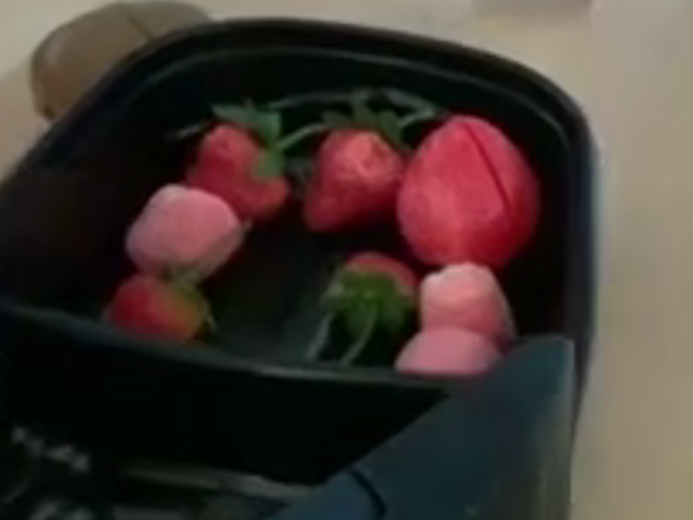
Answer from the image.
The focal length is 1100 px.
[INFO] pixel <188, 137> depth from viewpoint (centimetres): 38
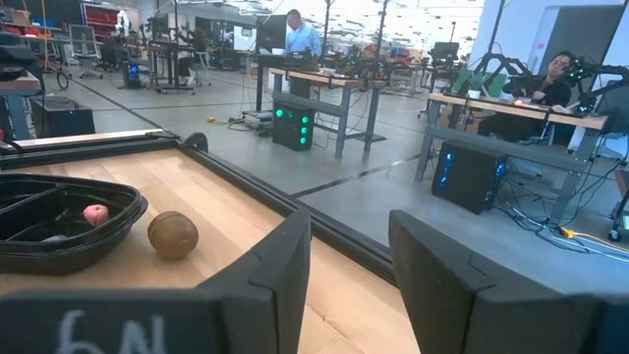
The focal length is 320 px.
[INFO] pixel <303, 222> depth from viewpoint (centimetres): 9
